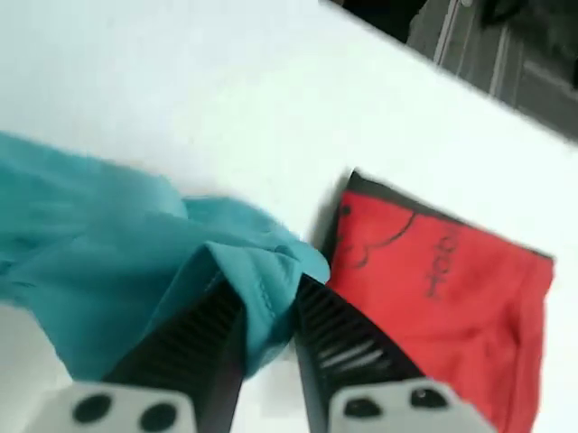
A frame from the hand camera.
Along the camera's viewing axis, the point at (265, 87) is 34.1 cm out.
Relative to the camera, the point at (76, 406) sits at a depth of 7.1 cm.
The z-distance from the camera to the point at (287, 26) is 36.4 cm.
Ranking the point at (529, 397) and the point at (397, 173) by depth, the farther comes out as the point at (397, 173).
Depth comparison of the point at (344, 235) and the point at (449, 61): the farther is the point at (449, 61).
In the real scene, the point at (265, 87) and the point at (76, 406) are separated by 30.5 cm, point to point.
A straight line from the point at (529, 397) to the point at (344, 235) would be 16.8 cm long.
